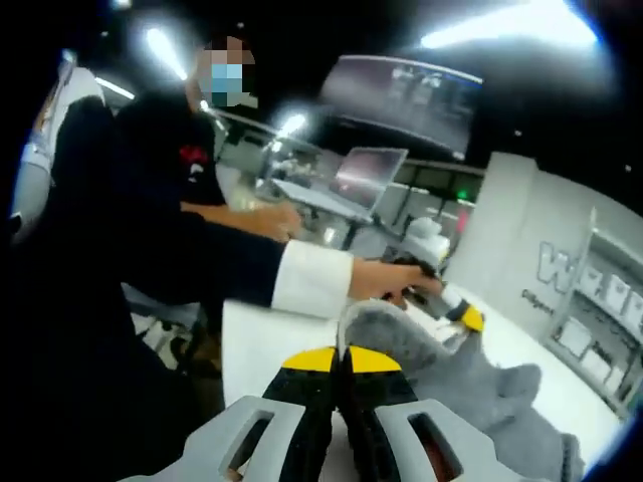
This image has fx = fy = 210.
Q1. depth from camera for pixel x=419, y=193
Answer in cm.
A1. 420.6 cm

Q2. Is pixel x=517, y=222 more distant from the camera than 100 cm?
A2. Yes

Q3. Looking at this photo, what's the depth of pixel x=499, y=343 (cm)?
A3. 42.5 cm

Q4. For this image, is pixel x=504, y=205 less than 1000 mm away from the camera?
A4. No

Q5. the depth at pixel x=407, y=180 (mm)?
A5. 4548 mm

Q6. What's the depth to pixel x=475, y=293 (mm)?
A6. 2213 mm

